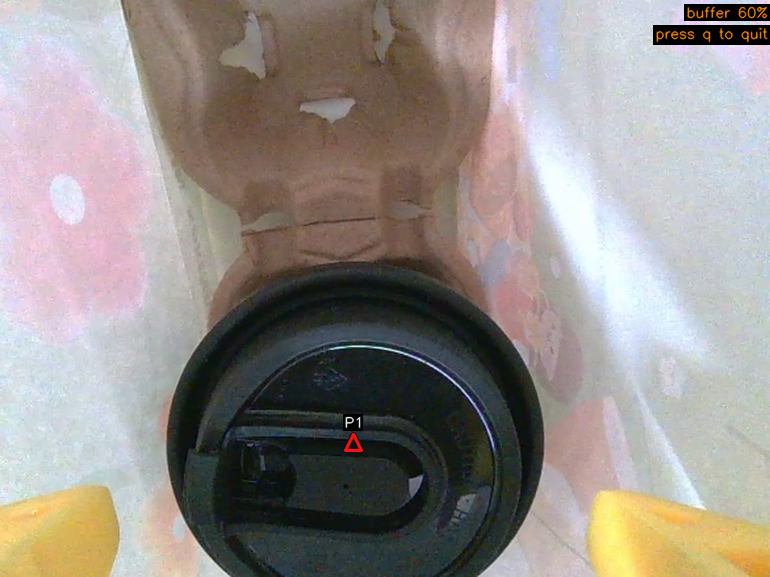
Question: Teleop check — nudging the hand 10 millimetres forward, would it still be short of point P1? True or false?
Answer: True.

